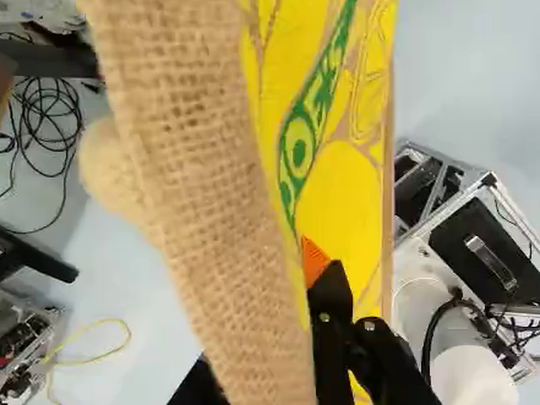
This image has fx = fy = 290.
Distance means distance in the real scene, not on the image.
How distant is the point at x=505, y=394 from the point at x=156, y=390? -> 1.62 m
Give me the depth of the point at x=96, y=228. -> 1.22 m
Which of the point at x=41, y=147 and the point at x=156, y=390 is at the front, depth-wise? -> The point at x=41, y=147
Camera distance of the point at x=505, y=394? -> 0.36 m
